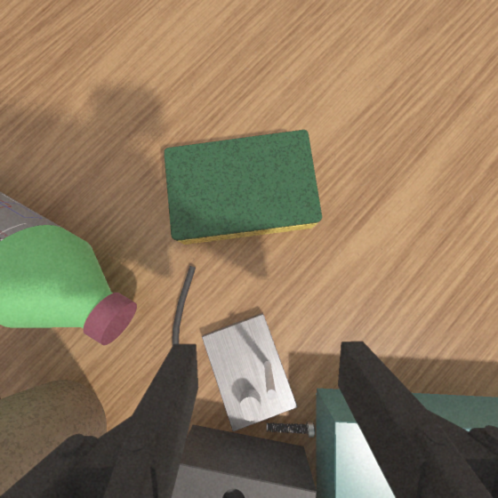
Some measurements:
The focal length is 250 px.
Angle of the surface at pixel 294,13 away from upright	90 degrees
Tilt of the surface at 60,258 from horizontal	57 degrees
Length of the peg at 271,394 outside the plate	5cm
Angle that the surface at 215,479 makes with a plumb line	90 degrees
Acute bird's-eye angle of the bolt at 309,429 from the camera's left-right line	2 degrees
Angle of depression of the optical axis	83 degrees
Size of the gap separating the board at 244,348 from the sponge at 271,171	6cm
